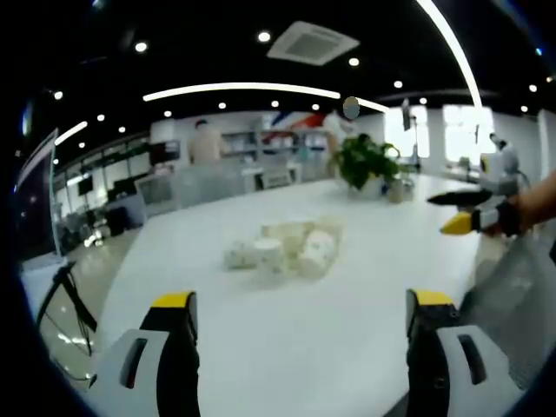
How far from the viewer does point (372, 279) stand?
0.322 metres

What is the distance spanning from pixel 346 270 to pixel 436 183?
139.4 centimetres

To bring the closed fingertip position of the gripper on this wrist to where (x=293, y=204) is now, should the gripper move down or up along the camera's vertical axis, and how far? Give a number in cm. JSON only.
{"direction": "up", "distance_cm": 9.5}

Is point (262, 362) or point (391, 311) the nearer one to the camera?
point (262, 362)

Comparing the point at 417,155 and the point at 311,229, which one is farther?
the point at 417,155

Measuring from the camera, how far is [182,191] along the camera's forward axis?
979 millimetres

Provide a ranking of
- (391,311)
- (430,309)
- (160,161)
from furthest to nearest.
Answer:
(160,161) → (391,311) → (430,309)

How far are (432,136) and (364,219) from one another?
5518mm

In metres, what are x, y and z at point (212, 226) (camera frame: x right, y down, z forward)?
(-0.327, 0.047, 0.668)

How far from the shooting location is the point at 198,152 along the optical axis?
212.7 centimetres

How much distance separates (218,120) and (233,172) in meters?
4.389

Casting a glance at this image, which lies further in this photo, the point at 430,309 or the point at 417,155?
the point at 417,155

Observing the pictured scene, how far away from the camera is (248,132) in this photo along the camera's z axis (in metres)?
4.851

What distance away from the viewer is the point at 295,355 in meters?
0.188

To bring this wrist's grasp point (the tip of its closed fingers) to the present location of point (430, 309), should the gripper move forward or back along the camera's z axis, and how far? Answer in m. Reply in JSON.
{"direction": "back", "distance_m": 0.057}

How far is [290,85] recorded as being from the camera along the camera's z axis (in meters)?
3.353

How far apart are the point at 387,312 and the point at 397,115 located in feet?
20.619

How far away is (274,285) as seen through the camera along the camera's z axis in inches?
13.20

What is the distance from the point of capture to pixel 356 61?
214.5 cm

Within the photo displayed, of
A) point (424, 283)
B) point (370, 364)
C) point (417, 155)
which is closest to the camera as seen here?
point (370, 364)

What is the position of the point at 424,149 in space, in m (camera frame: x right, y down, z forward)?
(3.816, -1.917, 4.327)

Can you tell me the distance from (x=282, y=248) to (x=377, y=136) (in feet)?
21.166

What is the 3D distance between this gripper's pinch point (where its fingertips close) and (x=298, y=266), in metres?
0.231

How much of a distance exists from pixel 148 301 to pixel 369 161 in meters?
0.888

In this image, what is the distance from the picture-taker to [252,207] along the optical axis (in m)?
0.875

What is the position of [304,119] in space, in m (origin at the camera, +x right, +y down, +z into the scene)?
(0.266, -3.149, 5.605)

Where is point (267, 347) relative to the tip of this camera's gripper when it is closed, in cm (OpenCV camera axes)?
(-3.8, 13.1, 7.9)
